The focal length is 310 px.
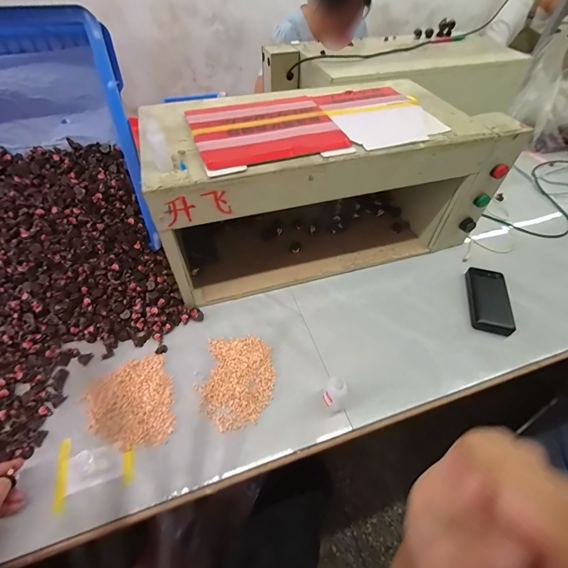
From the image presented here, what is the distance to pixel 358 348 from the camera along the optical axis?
0.584m

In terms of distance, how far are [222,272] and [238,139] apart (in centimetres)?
28.9

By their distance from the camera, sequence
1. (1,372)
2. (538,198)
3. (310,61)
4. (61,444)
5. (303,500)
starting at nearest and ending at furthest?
1. (61,444)
2. (1,372)
3. (303,500)
4. (310,61)
5. (538,198)

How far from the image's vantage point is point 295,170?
47.5 centimetres

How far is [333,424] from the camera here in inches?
19.58

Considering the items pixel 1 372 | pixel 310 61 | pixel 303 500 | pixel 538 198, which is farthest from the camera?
pixel 538 198

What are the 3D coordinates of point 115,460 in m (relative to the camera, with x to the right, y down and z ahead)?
(-0.250, 0.262, 0.462)

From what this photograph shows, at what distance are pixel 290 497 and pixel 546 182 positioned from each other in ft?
3.635

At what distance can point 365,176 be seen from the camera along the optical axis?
0.513 meters

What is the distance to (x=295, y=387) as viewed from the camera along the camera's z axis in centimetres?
54.6

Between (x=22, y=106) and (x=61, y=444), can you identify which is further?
(x=22, y=106)

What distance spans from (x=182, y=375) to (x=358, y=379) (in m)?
0.307

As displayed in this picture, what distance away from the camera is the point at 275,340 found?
0.597 metres

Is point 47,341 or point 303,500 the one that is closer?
point 47,341

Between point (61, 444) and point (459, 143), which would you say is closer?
point (61, 444)

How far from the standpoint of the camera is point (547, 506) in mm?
147

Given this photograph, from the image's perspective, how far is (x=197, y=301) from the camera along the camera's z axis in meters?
0.637

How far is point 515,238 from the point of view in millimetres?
773

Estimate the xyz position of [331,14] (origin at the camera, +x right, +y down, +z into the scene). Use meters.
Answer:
(0.163, -0.916, 1.062)

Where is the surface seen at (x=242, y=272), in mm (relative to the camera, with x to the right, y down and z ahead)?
(-94, -25, 703)

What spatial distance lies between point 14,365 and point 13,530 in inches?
9.67

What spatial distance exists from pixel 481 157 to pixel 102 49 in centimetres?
67.2

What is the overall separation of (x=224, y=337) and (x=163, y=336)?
0.115 metres
